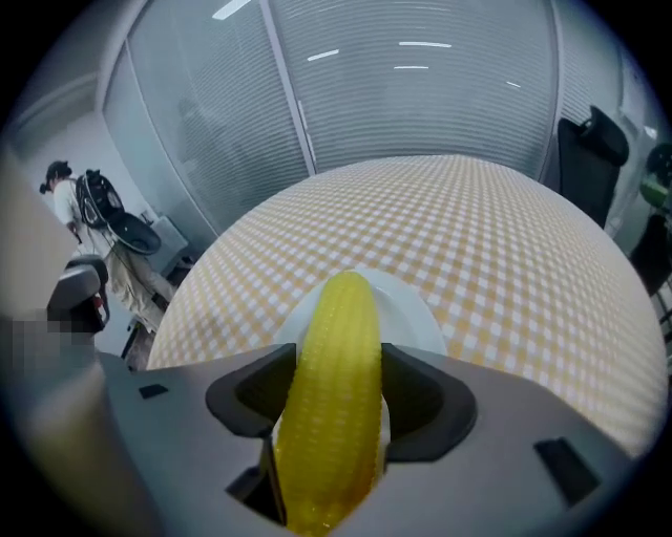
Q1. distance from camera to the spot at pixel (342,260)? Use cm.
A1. I'd estimate 18.1 cm.

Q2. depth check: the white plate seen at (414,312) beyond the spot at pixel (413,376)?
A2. yes

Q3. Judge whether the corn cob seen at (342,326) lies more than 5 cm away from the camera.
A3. yes

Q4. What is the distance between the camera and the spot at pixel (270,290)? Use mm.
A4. I'd say 174 mm.

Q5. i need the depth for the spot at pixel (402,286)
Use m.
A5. Depth: 0.128 m.

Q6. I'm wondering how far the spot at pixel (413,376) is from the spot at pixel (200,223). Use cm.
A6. Somewhere around 174.8 cm.

